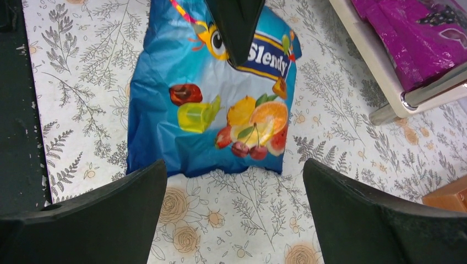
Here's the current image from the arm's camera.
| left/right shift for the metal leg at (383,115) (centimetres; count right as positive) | 23.5 |
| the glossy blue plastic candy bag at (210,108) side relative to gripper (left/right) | left |
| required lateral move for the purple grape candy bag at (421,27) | right |
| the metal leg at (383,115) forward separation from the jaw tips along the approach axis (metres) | 0.182 |
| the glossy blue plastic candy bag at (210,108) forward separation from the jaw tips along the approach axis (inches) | 2.8 |
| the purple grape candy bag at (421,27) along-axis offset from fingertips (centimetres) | 23.6 |
